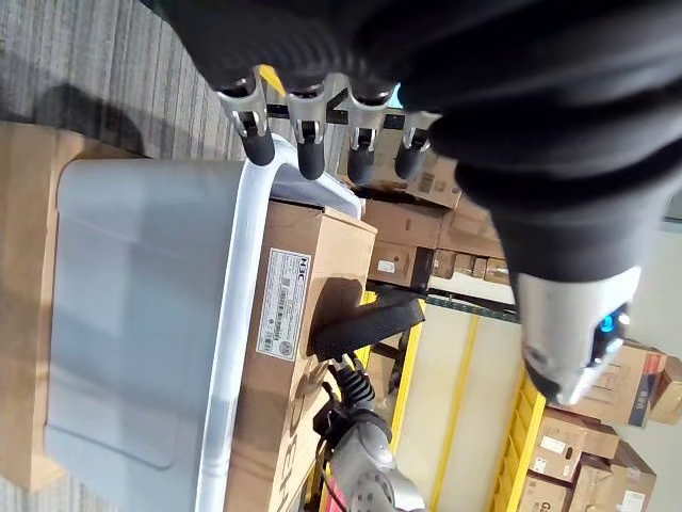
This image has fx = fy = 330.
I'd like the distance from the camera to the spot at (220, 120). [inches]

Maybe 34.4 in.

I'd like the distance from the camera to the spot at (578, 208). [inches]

Maybe 2.7 in.

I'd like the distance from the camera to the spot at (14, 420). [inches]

Maybe 16.6 in.

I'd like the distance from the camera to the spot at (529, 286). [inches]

Maybe 3.9 in.

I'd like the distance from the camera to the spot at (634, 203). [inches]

Maybe 2.8 in.

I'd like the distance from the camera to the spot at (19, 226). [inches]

Maybe 16.0 in.

